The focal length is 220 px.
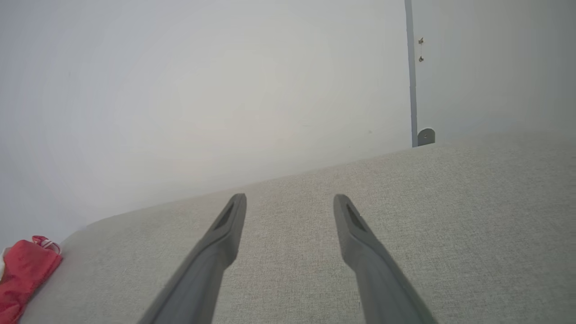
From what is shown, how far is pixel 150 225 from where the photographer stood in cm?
43.8

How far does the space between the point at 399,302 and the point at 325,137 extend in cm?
53.3

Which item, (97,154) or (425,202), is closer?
(425,202)

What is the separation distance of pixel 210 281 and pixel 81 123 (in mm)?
818

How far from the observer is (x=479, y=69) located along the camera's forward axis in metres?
0.50

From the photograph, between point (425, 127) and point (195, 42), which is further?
point (425, 127)

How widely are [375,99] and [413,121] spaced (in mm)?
121

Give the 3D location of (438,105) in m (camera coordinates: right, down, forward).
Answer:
(0.382, -0.187, 0.554)

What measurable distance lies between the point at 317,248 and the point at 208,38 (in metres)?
0.49

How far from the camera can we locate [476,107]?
21.54 inches

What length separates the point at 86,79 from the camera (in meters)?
0.55

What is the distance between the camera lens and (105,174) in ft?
2.35

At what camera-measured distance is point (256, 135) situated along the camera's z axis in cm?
58.5

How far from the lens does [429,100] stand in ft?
1.80

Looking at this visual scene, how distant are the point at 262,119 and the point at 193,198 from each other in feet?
0.83

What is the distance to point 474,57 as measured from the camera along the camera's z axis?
49.0cm

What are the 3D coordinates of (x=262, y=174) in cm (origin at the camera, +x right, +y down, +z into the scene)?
(-7.6, -1.5, 65.1)

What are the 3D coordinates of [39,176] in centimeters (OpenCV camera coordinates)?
(-89.3, -1.1, 75.5)

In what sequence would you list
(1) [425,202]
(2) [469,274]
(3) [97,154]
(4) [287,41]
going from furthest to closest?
(3) [97,154] > (4) [287,41] > (1) [425,202] > (2) [469,274]

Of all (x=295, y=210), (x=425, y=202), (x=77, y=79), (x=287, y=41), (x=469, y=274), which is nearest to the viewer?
(x=469, y=274)

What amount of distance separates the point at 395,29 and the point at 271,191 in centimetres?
40.2

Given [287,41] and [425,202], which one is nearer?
[425,202]

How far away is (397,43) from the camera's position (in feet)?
1.45
